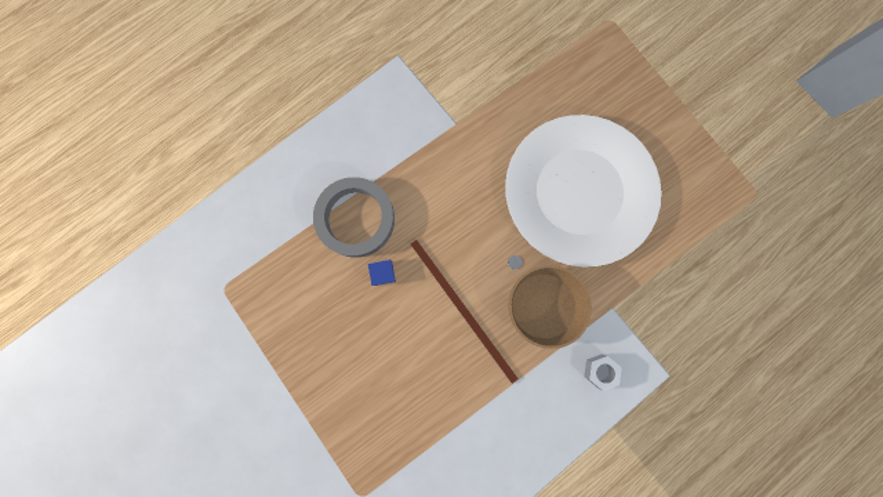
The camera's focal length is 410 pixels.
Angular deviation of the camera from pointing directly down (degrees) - 7 degrees
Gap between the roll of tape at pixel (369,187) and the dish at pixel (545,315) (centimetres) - 17.6 cm
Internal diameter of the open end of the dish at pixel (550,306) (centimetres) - 9.7 cm
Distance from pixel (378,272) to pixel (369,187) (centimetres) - 11.5 cm
